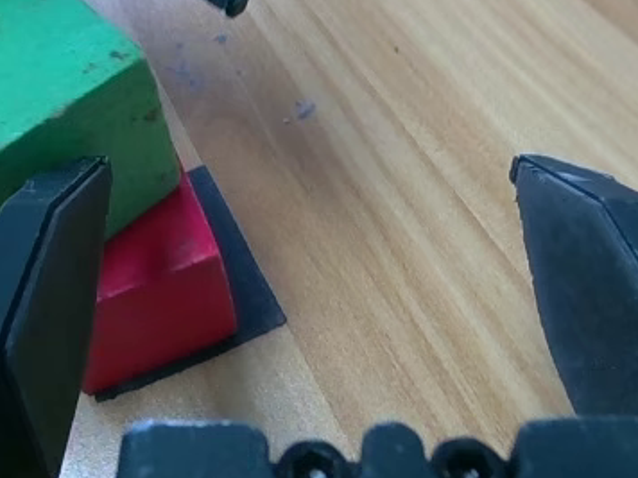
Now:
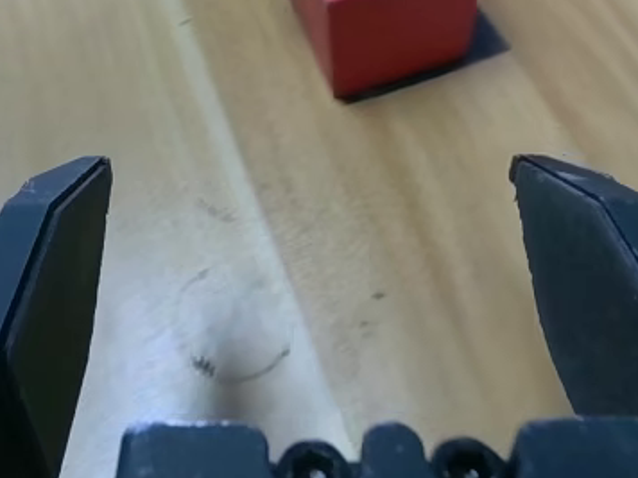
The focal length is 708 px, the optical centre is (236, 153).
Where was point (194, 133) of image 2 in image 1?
out of view
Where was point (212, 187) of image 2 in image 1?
out of view
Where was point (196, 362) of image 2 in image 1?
out of view
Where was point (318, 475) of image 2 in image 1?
on the gripper
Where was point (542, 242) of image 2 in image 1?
on the gripper
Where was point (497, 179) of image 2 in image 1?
out of view
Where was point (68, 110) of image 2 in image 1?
out of view
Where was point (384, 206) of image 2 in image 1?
out of view
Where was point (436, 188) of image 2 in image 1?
out of view
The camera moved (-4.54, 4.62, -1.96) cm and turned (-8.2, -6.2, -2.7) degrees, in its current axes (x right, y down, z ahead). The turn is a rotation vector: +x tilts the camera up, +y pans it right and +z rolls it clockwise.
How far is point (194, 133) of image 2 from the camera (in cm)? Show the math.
Same point in image 1: out of view, so can't triangulate
Depth ≈ 19.6 cm
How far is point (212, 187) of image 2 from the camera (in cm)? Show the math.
Same point in image 1: out of view, so can't triangulate
Depth ≈ 18.6 cm
